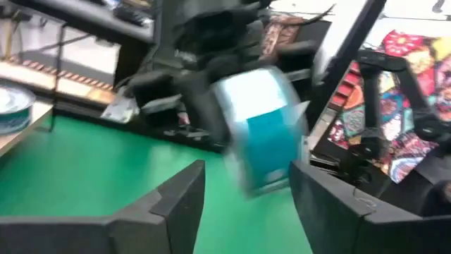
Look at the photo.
Q: My fingers vs the silver-lidded round tin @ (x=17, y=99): how far apart, left to right? Round it.
A: left: 29 centimeters
Q: From this vantage point, how far off is the silver-lidded round tin? Round it.
A: about 30 centimeters
